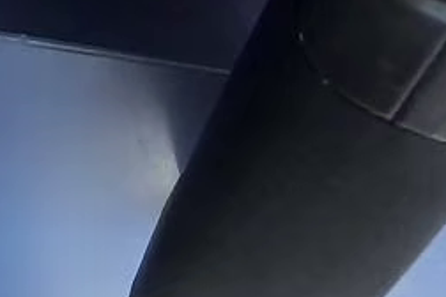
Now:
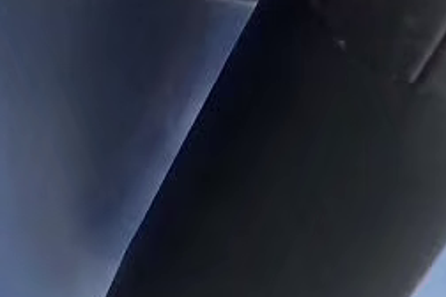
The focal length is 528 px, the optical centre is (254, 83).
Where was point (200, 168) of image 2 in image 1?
on the gripper
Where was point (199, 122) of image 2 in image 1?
on the gripper
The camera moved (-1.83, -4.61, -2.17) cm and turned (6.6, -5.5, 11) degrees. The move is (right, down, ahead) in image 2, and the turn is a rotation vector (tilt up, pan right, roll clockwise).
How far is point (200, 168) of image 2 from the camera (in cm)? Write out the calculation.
Match in image 1: it moves with the camera, so can't triangulate
Depth by eye ~ 6.5 cm
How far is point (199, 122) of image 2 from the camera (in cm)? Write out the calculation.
Match in image 1: it moves with the camera, so can't triangulate
Depth by eye ~ 6.8 cm
